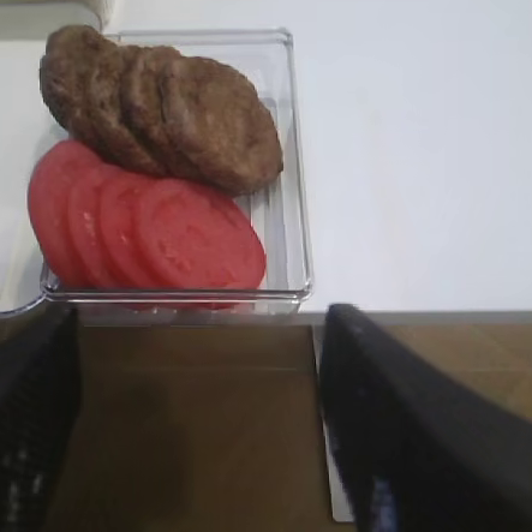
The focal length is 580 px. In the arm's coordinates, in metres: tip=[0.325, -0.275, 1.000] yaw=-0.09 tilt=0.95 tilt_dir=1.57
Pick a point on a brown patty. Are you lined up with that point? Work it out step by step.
Brown patty: pixel (219, 123)
Where the gripper would land if lowered straight down: (241, 489)
Error right in the image ~ -0.005 m
Error up in the image ~ 0.192 m
Image right, in the arm's axes = (cos(yaw), sin(yaw)) = (cos(-0.09), sin(-0.09)) = (0.996, -0.090)
Image up, in the arm's axes = (-sin(yaw), cos(yaw)) = (0.090, 0.996)
Move = error right * image right + error up * image up = -0.005 * (0.996, -0.090) + 0.192 * (0.090, 0.996) = (0.012, 0.192) m
Target = tip + move = (0.325, -0.275) + (0.012, 0.192) = (0.337, -0.083) m
Length of the move = sqrt(0.012**2 + 0.192**2) = 0.192 m
Lined up (within 0.02 m)? 0.192 >= 0.02, so no
